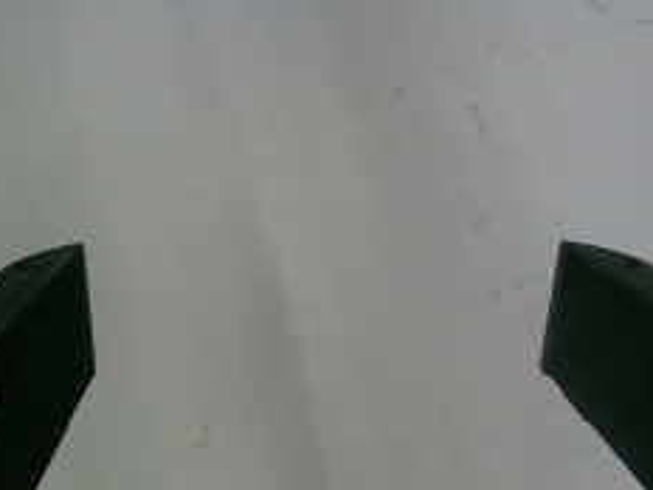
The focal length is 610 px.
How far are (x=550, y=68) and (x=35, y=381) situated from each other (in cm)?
23.4

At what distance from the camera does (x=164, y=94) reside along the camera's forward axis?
229 millimetres

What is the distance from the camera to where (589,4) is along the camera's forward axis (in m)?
0.261

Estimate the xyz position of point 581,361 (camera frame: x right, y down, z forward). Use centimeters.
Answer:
(3.8, 1.7, 9.5)

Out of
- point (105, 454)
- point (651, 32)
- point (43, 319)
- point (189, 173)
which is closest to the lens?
point (43, 319)

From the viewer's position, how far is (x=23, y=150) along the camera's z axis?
21.8cm

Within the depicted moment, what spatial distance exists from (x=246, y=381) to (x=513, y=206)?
0.393ft

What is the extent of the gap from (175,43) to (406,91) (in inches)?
3.62

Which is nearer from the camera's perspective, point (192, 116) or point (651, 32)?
point (192, 116)

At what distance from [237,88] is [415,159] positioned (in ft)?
0.240

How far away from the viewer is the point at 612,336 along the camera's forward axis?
0.088 metres

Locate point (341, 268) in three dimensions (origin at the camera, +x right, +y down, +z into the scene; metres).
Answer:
(0.005, 0.009, 0.226)

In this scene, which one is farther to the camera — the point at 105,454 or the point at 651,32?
the point at 651,32

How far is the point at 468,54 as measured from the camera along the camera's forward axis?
24.9 centimetres

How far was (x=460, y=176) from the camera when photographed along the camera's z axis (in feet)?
0.785

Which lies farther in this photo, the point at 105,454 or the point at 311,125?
the point at 311,125

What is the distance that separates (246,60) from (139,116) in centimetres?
4.7

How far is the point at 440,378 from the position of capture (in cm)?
22.5

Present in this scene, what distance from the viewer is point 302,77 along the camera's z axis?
0.779 ft

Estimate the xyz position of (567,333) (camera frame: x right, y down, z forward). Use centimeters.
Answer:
(3.7, 1.4, 9.8)

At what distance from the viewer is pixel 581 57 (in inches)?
10.06

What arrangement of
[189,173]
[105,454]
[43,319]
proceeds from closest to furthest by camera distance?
[43,319]
[105,454]
[189,173]
